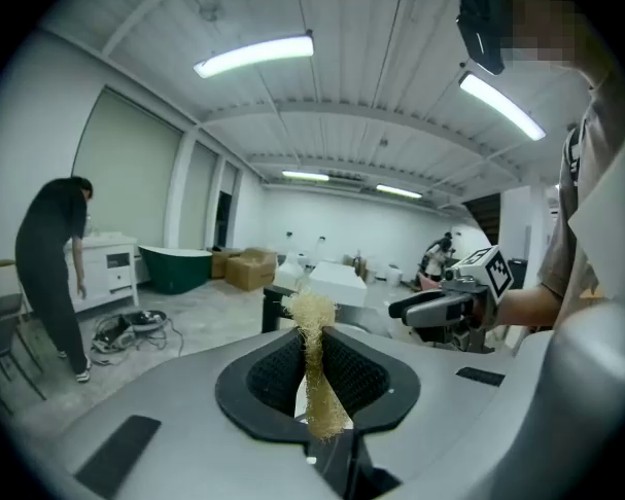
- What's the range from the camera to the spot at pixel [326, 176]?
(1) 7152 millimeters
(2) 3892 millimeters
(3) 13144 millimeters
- 2
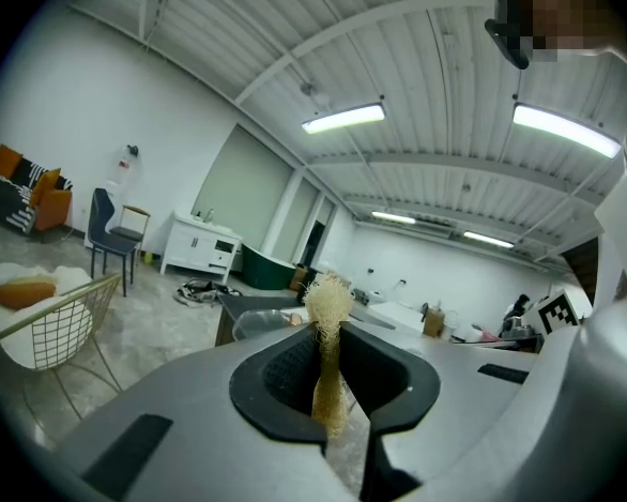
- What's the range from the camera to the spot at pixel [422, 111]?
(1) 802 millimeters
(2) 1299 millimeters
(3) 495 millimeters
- 2
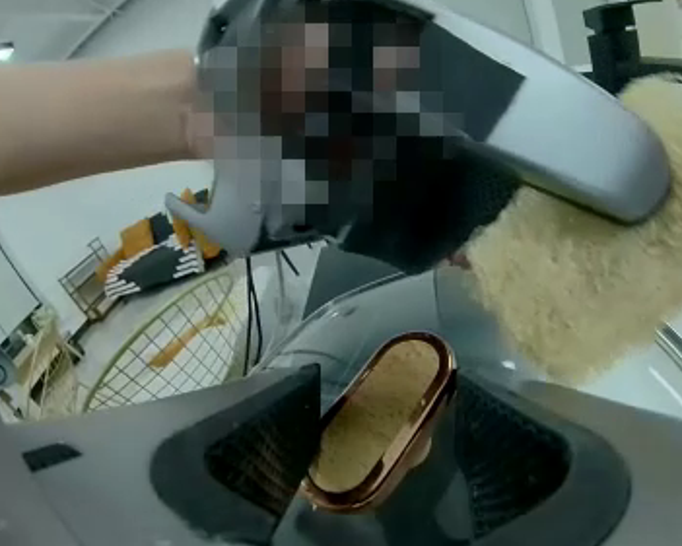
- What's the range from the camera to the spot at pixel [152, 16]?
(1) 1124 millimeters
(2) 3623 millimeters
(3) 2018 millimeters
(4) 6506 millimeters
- 3
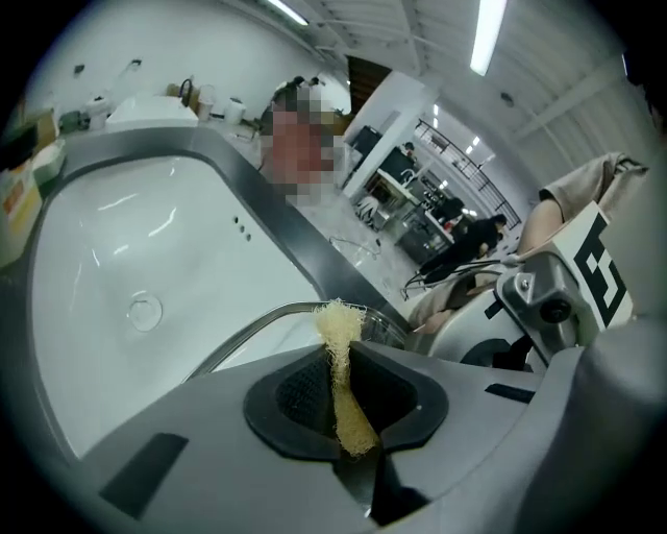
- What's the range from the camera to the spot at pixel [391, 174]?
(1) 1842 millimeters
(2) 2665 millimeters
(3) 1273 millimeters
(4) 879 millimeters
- 2
